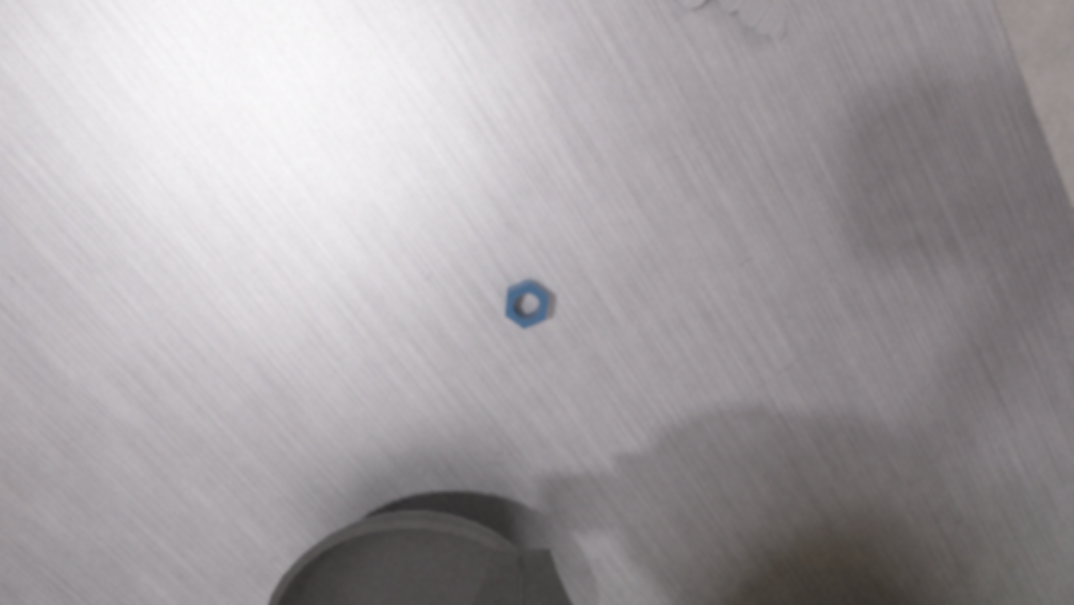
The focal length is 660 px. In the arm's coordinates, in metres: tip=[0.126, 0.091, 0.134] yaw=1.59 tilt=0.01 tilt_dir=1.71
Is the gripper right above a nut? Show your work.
Nut: pixel (532, 315)
Where the gripper would land: (514, 398)
Offset right in the image ≈ 0.007 m
Offset up in the image ≈ 0.030 m
Image right, in the arm's axes = (cos(yaw), sin(yaw)) = (cos(1.59), sin(1.59)) = (-0.019, 1.000)
Image up, in the arm's axes = (-sin(yaw), cos(yaw)) = (-1.000, -0.019)
Move = offset right · image right + offset up · image up = 0.007 · (-0.019, 1.000) + 0.030 · (-1.000, -0.019) = (-0.030, 0.006) m
Target = tip + move = (0.126, 0.091) + (-0.030, 0.006) = (0.096, 0.097) m
Distance to move = √((-0.030)² + 0.006²) = 0.031 m
Lined up (within 0.02 m)? 0.031 ≥ 0.02, so no
